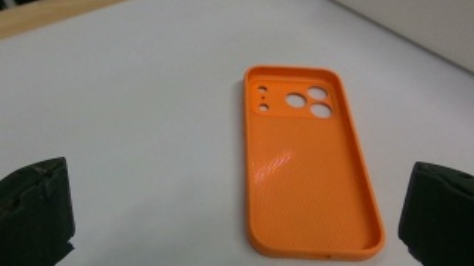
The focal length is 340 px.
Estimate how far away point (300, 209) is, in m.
0.199
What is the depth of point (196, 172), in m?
0.216
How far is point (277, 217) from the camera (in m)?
0.196
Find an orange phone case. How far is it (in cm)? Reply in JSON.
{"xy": [305, 160], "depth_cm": 22.1}
